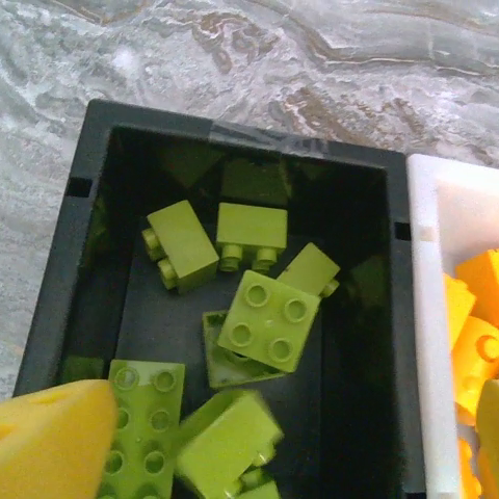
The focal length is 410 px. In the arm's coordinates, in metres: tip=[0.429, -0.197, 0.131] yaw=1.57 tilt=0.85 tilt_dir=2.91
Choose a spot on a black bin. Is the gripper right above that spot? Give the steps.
Black bin: at (62, 281)
Spot straight below the gripper: (249, 406)
Error right in the image ≈ -0.062 m
Error up in the image ≈ 0.034 m
Image right, in the arm's axes = (cos(yaw), sin(yaw)) = (cos(1.57), sin(1.57)) = (0.001, 1.000)
Image up, in the arm's axes = (-sin(yaw), cos(yaw)) = (-1.000, 0.001)
Move = error right × image right + error up × image up = -0.062 × (0.001, 1.000) + 0.034 × (-1.000, 0.001) = (-0.034, -0.062) m
Goal = tip + move = (0.429, -0.197) + (-0.034, -0.062) = (0.395, -0.259) m
Distance to move = √((-0.034)² + (-0.062)²) = 0.071 m
Lined up (within 0.02 m)? 0.071 ≥ 0.02, so no
